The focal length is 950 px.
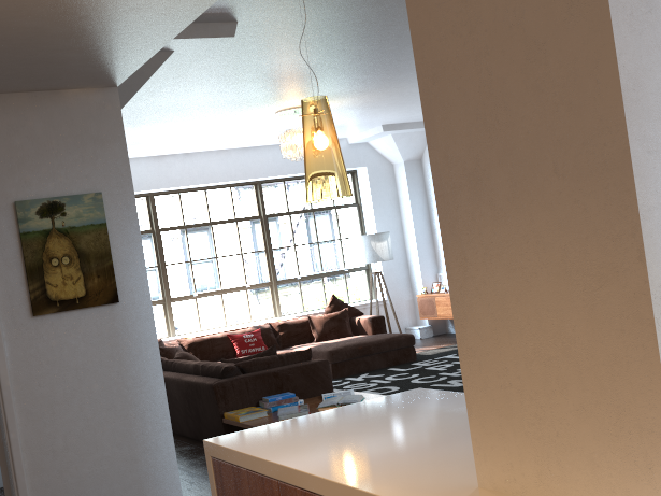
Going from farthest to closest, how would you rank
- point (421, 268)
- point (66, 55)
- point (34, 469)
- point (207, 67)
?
point (421, 268) > point (207, 67) > point (34, 469) > point (66, 55)

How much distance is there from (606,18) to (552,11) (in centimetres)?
14

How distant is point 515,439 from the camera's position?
2.00 metres

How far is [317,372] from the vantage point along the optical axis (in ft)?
25.8

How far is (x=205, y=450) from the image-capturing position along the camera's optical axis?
10.7ft

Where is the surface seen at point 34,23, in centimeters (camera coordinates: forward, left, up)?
(378, 116, 88)

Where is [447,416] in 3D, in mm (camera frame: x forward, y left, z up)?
(3026, -374, -539)

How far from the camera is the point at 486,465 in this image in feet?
6.92

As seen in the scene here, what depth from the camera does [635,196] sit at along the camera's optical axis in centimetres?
162

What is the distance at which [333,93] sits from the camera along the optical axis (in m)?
9.58

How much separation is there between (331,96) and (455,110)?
25.7 feet

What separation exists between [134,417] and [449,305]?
8.18 metres

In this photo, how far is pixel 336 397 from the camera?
290 inches

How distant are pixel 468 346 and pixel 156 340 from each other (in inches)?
133

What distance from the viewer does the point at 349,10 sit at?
635 centimetres

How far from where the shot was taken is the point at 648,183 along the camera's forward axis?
163 cm

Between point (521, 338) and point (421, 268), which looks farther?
point (421, 268)

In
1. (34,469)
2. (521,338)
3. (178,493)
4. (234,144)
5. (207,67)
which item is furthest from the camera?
(234,144)

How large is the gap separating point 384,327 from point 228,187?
3.09 m

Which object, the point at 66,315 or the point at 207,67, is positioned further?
the point at 207,67

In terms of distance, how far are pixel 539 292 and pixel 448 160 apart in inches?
14.9

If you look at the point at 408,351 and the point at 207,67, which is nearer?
the point at 207,67

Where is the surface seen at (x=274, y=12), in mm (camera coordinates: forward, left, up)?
(6111, 355, 1495)
